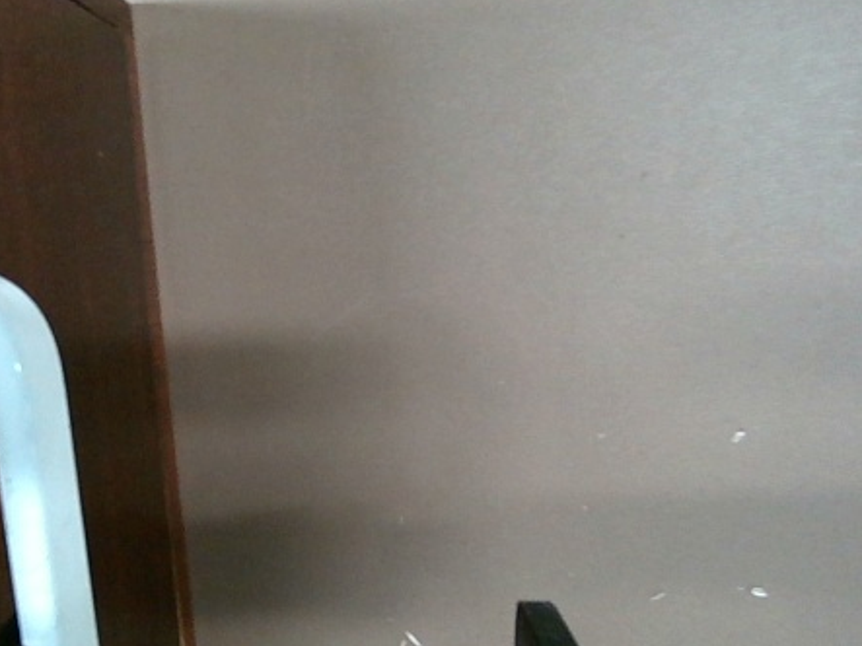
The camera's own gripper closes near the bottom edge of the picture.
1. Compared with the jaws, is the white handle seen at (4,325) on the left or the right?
I'm going with left.
